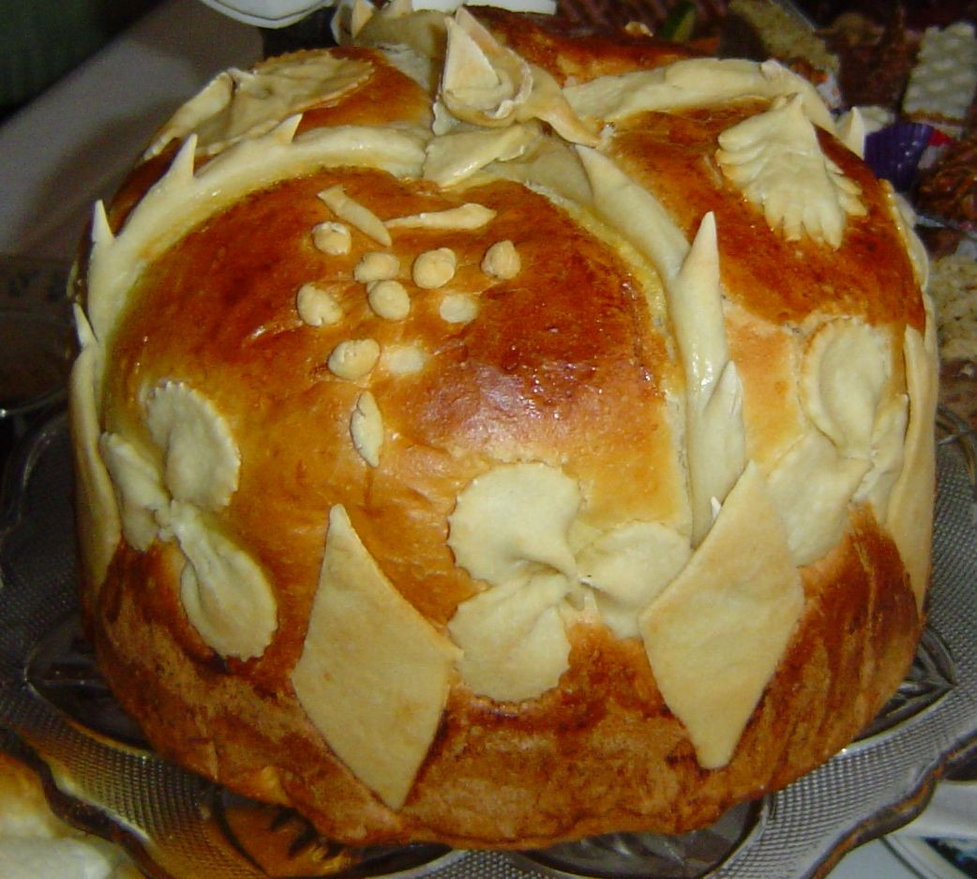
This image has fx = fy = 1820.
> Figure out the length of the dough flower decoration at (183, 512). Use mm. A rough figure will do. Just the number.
80
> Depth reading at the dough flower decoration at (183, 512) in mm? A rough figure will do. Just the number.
516
